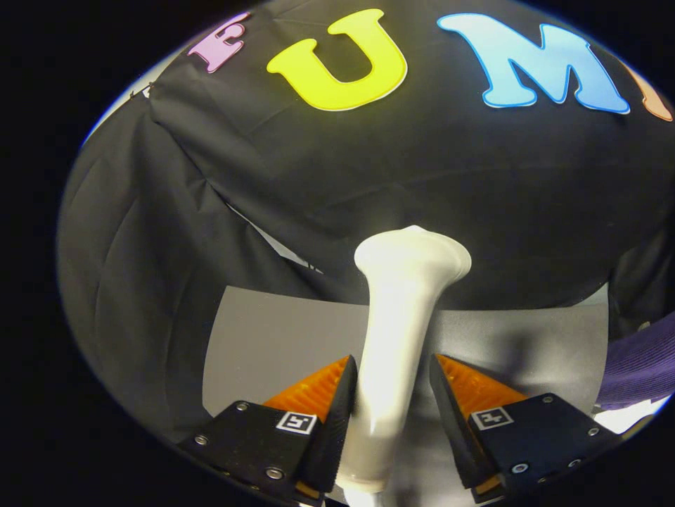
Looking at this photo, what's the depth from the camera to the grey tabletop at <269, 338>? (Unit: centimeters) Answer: 27.3 centimeters from the camera.
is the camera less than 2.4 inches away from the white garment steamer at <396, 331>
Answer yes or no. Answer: No.
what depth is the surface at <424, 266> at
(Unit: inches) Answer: Approximately 6.1 inches.
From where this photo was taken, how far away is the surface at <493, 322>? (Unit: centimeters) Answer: Its depth is about 13.8 centimeters.
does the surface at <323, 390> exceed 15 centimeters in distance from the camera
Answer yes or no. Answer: No.
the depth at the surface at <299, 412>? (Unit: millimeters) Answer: About 74 millimeters.
